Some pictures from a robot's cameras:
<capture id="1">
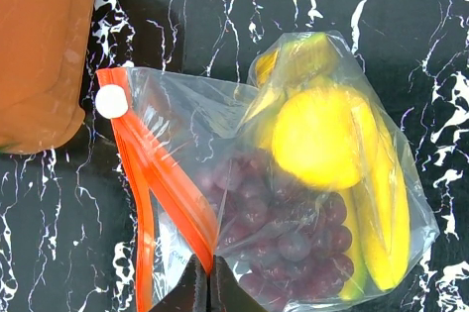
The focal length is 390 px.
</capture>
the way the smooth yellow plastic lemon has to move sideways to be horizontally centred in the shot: left.
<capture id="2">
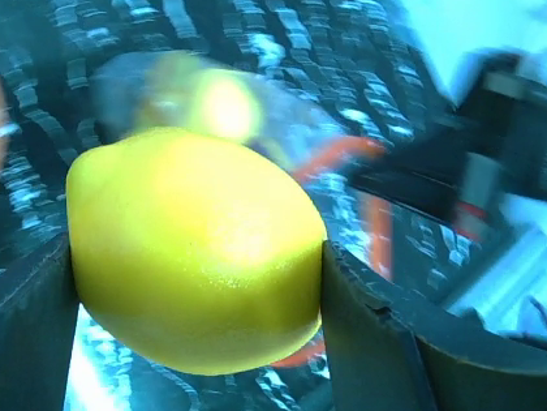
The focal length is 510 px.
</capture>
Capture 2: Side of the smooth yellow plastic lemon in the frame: left.
